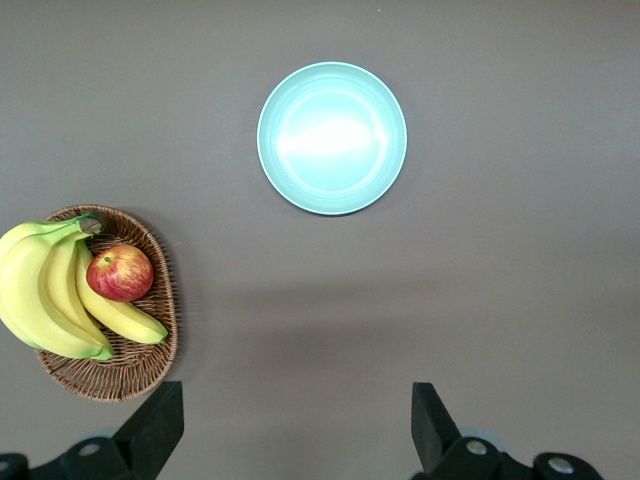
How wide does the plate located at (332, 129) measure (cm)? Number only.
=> 19.7
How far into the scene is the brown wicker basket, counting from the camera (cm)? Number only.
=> 55.0
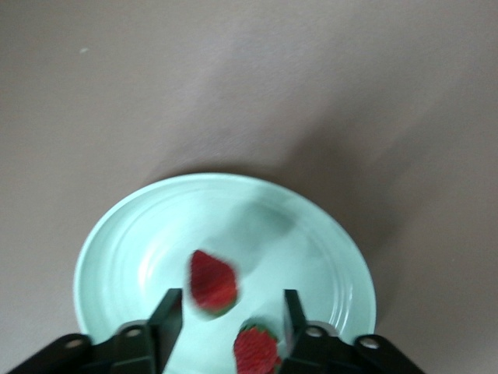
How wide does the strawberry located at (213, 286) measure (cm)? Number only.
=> 2.8
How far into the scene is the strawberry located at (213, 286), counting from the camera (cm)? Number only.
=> 18.2
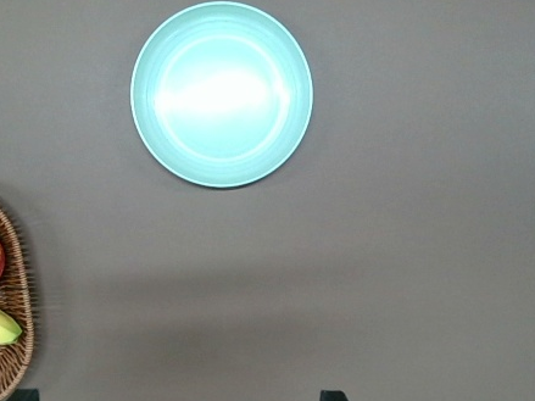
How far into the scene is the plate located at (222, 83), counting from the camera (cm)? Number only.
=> 52.5
